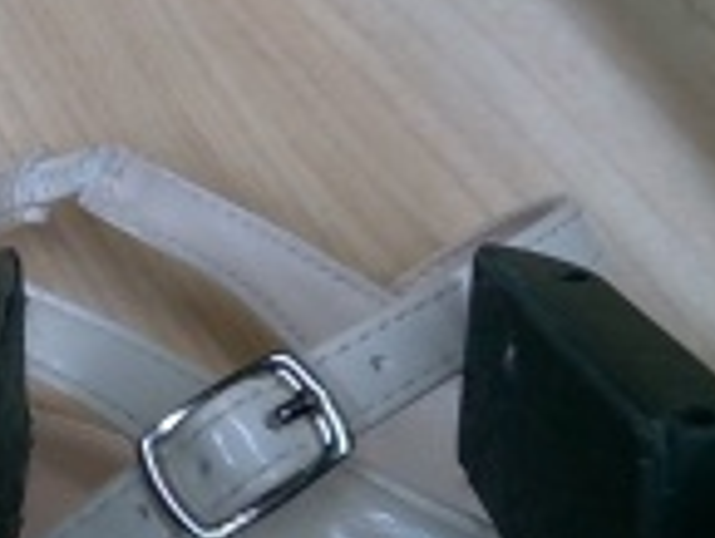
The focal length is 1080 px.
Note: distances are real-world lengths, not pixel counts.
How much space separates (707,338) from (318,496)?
0.091 meters

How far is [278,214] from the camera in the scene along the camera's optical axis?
0.547 feet

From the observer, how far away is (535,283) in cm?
9.5

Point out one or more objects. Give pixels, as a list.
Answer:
- crossed straps (106, 352)

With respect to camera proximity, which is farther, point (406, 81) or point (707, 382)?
point (406, 81)

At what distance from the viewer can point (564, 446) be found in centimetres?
8.5

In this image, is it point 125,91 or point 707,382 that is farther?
point 125,91

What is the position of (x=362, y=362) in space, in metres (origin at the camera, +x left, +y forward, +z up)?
(0.000, 0.100, -0.009)

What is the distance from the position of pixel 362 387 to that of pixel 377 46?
0.081 meters

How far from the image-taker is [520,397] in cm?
9.2

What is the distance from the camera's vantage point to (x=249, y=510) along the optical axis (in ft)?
0.330

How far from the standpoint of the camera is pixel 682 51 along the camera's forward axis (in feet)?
0.570

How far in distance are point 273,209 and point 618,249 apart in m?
0.053

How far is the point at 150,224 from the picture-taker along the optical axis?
0.433 ft

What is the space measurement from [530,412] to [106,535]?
3.7 centimetres

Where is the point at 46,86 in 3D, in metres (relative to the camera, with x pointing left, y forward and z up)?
(0.049, 0.163, 0.029)

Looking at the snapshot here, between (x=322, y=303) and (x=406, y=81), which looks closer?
(x=322, y=303)

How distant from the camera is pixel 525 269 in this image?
9.8 centimetres
